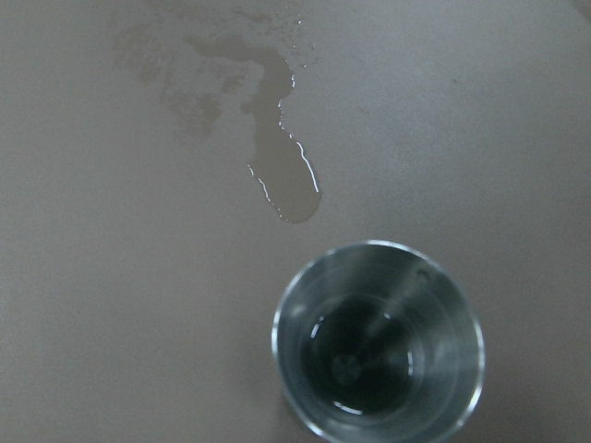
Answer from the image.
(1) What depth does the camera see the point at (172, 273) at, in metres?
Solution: 0.22 metres.
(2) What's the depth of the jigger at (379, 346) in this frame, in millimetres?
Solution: 127 millimetres.
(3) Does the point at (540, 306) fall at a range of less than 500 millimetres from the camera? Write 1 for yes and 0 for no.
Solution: 1
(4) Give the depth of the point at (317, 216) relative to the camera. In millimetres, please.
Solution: 239 millimetres.
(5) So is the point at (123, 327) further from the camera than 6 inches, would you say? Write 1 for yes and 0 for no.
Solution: 1
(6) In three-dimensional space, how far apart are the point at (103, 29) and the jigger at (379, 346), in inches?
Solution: 11 inches.
